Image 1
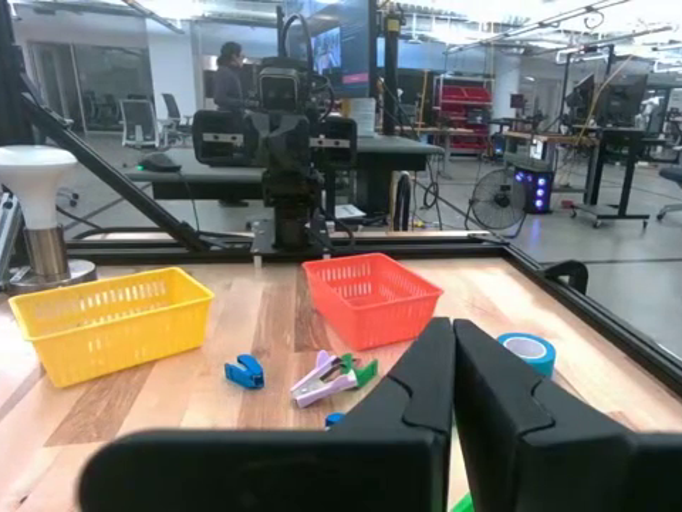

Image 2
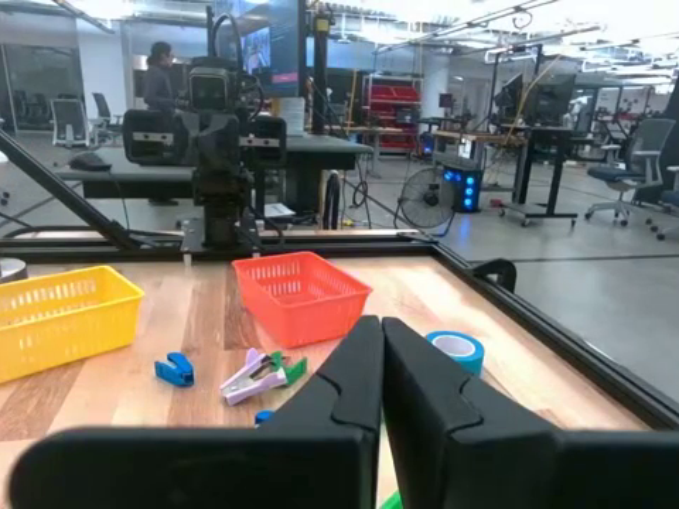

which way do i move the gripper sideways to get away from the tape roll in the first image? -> left
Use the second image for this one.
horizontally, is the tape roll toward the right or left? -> right
